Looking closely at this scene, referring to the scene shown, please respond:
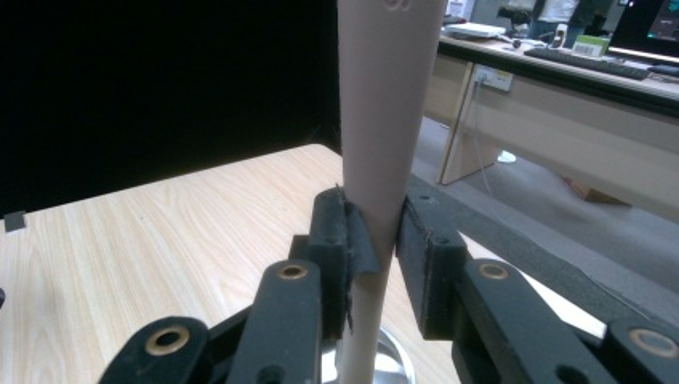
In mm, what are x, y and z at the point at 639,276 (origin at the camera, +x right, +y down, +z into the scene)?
(1424, 398, 1635)

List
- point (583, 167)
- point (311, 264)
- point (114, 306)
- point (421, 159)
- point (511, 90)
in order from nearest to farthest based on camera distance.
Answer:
point (311, 264)
point (114, 306)
point (583, 167)
point (511, 90)
point (421, 159)

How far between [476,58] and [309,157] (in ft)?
2.555

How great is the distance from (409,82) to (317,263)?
0.042 meters

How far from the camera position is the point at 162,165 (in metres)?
0.656

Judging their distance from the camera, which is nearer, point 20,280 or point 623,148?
point 20,280

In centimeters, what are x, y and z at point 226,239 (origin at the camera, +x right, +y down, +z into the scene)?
(-16.4, 6.9, 50.8)

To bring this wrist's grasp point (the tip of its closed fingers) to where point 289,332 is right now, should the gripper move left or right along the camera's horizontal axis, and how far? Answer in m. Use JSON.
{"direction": "left", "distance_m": 0.017}

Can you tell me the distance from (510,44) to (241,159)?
5.755 ft

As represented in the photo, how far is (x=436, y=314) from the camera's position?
7.8 cm

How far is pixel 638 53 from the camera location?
5.569 ft

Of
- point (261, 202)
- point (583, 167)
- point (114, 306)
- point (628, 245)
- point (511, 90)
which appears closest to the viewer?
point (114, 306)

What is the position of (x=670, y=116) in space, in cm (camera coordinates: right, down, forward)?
(85.1, -19.6, 89.0)

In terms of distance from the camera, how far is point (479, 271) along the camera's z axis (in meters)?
0.070

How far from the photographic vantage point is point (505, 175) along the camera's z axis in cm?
238.0

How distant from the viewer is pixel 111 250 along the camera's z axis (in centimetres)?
46.6

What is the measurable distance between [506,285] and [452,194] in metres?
2.153

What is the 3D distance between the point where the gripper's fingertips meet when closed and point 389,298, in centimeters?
36.1

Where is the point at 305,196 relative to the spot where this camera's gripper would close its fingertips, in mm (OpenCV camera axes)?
(-69, 1, 510)

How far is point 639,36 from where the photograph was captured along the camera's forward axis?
1.674 metres

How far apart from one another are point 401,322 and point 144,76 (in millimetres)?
558

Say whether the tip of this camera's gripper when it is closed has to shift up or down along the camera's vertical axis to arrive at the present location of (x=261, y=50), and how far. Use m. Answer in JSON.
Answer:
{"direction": "up", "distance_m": 0.292}

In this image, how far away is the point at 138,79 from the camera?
1.893 ft

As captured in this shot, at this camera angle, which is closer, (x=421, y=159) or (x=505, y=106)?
(x=505, y=106)

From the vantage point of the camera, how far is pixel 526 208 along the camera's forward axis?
6.734 feet

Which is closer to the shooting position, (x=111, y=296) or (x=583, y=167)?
(x=111, y=296)

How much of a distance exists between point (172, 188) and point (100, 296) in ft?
0.783
